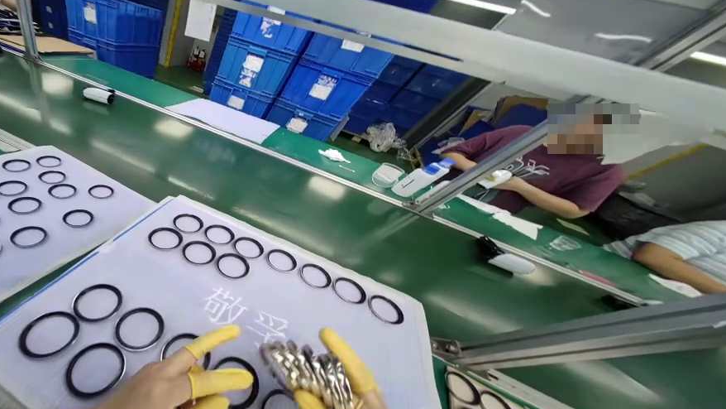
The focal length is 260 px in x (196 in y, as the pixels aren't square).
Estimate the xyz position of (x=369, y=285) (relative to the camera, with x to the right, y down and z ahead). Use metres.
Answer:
(0.008, 0.186, 0.542)

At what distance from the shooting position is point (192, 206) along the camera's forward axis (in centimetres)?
42.5

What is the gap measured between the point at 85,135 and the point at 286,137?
58.79 inches

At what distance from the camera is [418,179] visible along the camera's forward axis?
50.45 inches

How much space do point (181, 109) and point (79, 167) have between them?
73.6 centimetres

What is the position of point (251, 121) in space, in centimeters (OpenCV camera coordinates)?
(-46.9, -53.2, 118.8)

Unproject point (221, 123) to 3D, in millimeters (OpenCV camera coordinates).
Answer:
(-558, -488, 1041)

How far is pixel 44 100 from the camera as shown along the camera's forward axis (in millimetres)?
838

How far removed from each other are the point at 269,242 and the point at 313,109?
4.403 ft

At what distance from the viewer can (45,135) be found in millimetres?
936

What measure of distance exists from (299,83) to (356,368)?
1.605 m

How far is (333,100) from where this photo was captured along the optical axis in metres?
1.517

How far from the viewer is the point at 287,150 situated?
116.8 centimetres

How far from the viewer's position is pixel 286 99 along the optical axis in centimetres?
149.5

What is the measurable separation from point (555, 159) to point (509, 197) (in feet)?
0.923

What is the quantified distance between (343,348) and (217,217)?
0.311 meters

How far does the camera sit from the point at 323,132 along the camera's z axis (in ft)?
5.632

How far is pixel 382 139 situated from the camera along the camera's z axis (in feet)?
14.704
